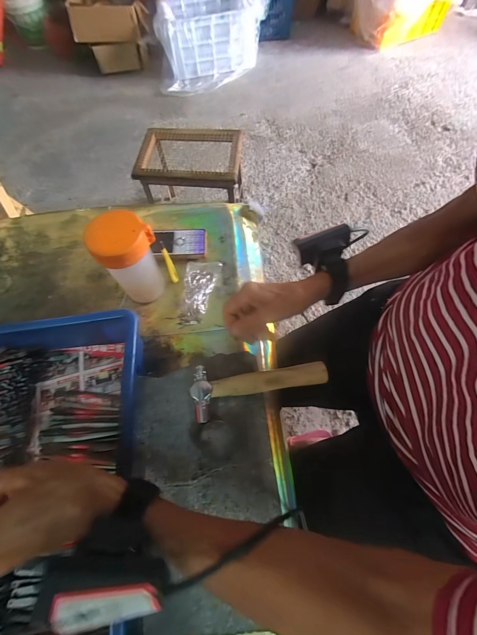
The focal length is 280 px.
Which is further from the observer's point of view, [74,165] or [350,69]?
[350,69]

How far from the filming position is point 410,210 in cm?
118.4

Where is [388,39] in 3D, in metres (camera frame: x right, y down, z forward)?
(0.895, -1.660, 1.654)

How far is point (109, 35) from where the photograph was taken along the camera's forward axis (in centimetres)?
154.2

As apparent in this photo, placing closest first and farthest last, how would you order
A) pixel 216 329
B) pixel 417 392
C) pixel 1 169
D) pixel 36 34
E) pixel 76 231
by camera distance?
pixel 417 392
pixel 216 329
pixel 76 231
pixel 1 169
pixel 36 34

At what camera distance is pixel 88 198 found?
126.8cm

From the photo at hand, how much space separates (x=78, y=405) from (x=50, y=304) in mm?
177

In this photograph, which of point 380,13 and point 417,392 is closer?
point 417,392

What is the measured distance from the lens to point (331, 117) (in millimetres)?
1476

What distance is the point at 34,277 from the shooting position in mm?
455

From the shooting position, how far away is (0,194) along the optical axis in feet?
2.633

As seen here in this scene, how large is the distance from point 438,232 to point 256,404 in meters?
0.274

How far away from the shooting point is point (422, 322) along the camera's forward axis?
0.823ft

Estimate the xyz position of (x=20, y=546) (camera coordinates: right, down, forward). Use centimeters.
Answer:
(-14.0, 14.7, 17.8)

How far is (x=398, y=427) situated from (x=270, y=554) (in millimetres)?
193

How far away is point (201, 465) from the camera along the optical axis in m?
0.287

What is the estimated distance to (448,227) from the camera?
29.7cm

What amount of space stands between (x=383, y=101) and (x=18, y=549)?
2100 millimetres

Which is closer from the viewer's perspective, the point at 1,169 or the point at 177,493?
the point at 177,493

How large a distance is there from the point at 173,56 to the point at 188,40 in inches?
4.48

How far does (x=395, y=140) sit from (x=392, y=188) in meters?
0.329

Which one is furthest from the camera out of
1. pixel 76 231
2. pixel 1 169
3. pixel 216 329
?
pixel 1 169

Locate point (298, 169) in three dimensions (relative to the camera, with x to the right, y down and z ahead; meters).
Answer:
(0.286, -0.710, 1.324)
